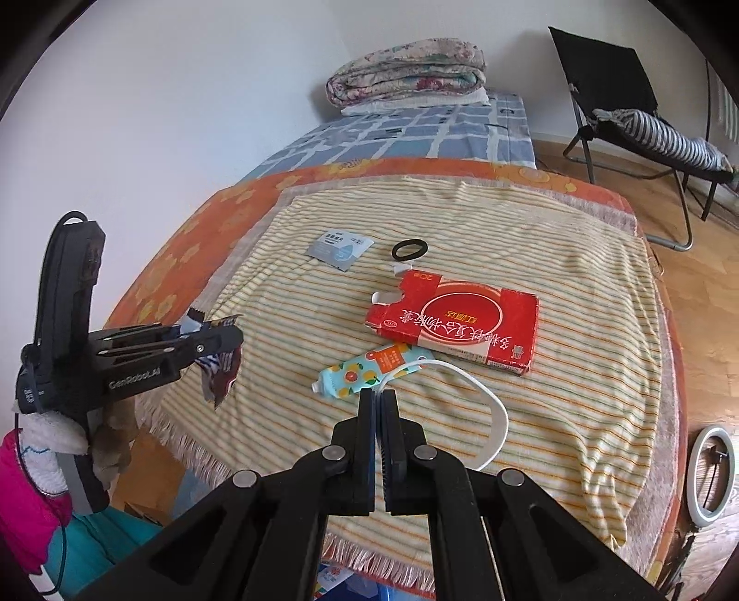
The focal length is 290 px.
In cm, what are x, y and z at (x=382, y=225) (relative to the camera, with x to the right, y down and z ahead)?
(1.4, -13.1, 37.3)

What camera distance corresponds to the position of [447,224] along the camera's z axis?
347 mm

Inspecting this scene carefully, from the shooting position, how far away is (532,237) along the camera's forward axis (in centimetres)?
30.2

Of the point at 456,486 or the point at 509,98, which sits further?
the point at 509,98

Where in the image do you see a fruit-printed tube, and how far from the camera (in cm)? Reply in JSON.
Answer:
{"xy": [369, 372], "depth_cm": 24.1}

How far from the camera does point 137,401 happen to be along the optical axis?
32.0cm

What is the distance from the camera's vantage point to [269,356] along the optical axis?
0.29 m

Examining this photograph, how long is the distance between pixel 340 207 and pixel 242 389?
0.31 m

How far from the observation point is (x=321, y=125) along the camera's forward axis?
1201 mm

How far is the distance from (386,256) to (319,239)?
108mm

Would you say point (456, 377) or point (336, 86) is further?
point (336, 86)

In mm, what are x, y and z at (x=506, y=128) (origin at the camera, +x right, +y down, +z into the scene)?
(395, -565, 620)

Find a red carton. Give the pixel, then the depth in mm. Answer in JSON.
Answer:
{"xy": [461, 324], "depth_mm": 235}

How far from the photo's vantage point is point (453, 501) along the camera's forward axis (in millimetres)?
57

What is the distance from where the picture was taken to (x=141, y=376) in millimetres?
112

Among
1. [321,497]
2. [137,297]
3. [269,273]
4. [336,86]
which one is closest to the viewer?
[321,497]

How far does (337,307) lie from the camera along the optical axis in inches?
12.08

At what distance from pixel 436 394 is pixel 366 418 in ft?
0.46

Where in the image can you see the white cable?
[499,426]

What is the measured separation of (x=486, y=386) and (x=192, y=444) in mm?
307
